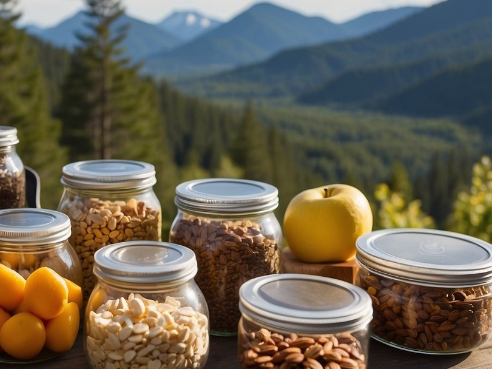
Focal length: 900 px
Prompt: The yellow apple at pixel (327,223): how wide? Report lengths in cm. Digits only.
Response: 8.0

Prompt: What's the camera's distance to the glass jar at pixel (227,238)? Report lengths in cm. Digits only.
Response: 74.0

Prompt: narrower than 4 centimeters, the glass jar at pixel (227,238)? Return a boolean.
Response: False

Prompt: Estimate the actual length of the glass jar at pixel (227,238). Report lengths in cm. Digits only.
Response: 13.0

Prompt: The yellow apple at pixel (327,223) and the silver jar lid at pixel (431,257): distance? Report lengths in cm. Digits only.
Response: 10.5

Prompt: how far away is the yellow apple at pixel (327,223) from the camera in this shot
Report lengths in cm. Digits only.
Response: 80.1

